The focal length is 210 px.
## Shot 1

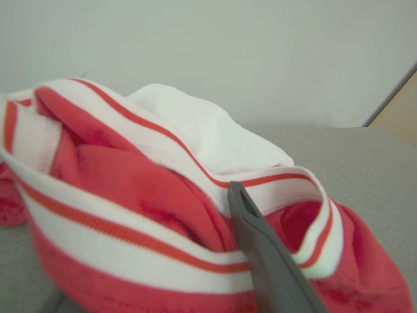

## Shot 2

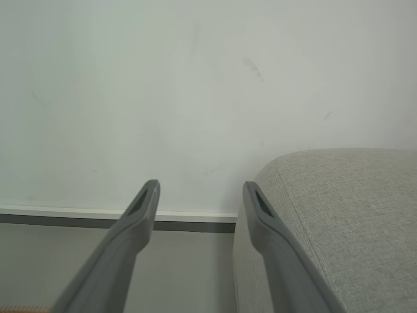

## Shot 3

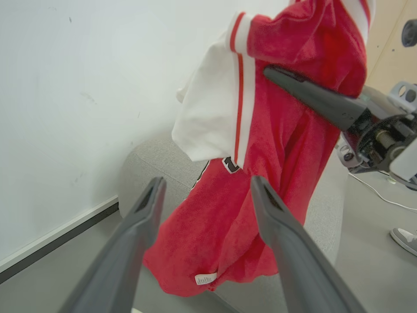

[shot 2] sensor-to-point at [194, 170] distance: 50 centimetres
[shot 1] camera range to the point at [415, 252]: 17 centimetres
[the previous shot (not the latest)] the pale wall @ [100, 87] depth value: 41 centimetres
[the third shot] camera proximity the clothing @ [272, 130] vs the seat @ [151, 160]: the clothing
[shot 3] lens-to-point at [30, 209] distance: 51 centimetres
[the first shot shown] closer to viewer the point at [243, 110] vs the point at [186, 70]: the point at [186, 70]
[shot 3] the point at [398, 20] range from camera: 123 centimetres
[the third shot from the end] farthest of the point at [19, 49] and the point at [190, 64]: the point at [190, 64]
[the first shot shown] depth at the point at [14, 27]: 21 centimetres
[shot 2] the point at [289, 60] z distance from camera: 39 centimetres
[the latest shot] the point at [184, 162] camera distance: 53 centimetres
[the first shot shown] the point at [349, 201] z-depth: 20 centimetres
